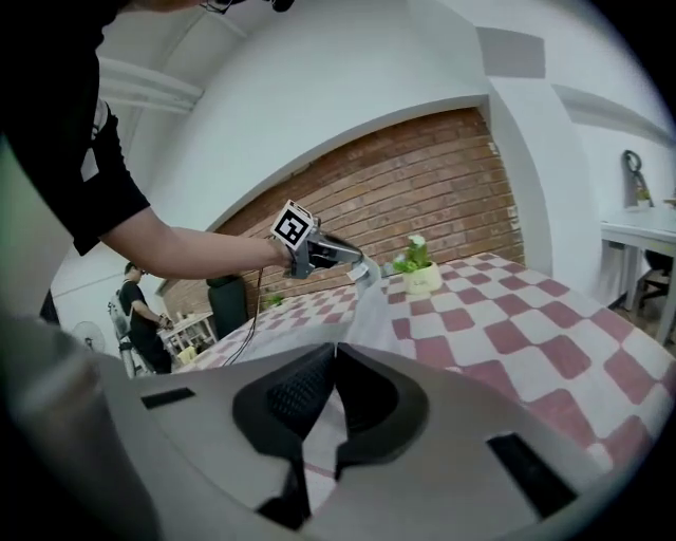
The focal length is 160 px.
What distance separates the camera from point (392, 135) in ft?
1.997

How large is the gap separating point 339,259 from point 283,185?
765 mm

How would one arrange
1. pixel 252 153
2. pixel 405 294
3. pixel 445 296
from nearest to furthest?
pixel 445 296
pixel 405 294
pixel 252 153

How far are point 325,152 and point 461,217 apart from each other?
27.64 inches

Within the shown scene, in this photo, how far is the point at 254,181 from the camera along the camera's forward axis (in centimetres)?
74.9

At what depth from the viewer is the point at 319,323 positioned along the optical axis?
1.687 ft

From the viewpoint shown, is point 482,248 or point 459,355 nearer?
point 459,355

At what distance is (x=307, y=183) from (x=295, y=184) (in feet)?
0.271

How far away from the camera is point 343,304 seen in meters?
0.616

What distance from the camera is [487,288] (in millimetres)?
340

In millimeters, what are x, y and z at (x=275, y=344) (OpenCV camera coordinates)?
(-201, 244, 439)

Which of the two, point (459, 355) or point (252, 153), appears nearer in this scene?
point (459, 355)

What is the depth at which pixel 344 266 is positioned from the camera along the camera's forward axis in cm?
84.2

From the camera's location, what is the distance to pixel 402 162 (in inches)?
24.81

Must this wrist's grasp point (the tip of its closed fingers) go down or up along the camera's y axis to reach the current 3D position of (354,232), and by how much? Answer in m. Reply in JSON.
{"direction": "up", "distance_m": 0.217}

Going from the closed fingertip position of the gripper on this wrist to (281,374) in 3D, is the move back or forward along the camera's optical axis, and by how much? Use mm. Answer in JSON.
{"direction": "back", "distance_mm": 41}

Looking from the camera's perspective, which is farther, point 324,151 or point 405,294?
point 324,151

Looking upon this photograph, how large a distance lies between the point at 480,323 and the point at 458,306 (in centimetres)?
8.6

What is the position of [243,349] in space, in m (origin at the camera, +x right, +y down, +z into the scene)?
(-0.340, 0.292, 0.469)

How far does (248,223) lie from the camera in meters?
1.000

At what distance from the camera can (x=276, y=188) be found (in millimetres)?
868

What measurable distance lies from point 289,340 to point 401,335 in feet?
1.046

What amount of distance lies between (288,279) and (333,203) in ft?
1.773

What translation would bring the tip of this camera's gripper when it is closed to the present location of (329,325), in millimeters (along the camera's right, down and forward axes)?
(-29, 134, 368)

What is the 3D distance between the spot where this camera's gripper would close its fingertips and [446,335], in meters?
0.280

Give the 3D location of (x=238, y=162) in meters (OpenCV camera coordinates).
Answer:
(-0.613, -0.620, 0.755)

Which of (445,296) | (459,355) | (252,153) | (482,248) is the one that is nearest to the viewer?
(459,355)
